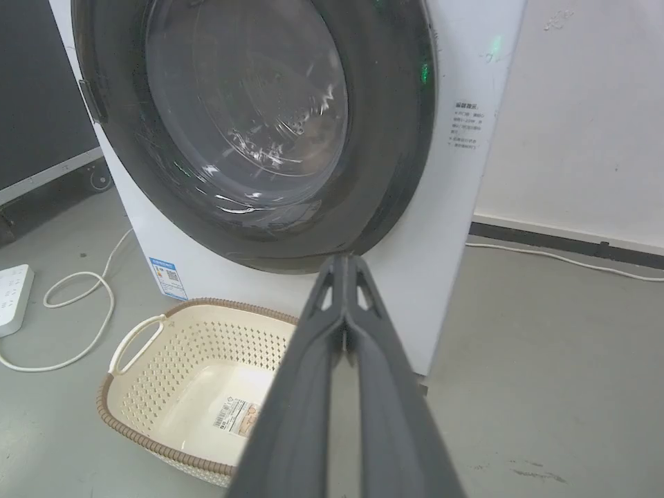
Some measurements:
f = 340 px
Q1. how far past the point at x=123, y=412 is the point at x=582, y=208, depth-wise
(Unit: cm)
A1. ~37.1 centimetres

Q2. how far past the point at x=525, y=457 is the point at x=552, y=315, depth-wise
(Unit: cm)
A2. ~23.3 centimetres

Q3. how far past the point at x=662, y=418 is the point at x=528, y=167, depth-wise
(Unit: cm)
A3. ~28.7 centimetres

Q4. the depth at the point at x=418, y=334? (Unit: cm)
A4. ~55.4 centimetres

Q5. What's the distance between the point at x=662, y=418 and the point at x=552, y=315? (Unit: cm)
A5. ~26.0 centimetres

